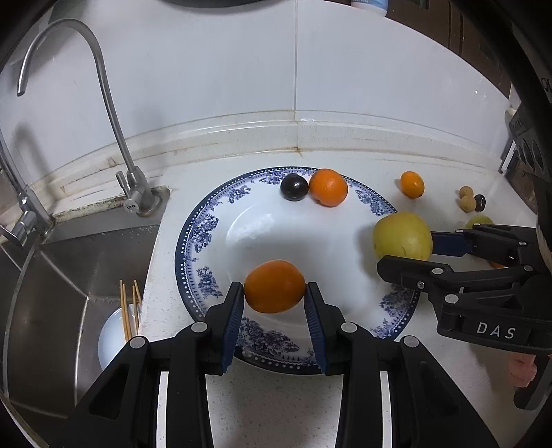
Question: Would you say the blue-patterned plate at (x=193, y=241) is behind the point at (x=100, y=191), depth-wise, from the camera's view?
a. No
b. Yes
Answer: a. No

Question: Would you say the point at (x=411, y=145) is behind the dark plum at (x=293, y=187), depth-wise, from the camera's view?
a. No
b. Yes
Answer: b. Yes

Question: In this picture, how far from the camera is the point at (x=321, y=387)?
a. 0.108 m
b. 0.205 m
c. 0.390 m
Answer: a. 0.108 m

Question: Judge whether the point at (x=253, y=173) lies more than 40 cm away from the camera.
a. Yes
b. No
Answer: b. No

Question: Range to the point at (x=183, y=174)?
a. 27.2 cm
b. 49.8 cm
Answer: a. 27.2 cm

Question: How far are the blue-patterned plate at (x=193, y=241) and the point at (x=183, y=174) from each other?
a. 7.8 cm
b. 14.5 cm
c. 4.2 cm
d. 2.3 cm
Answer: b. 14.5 cm

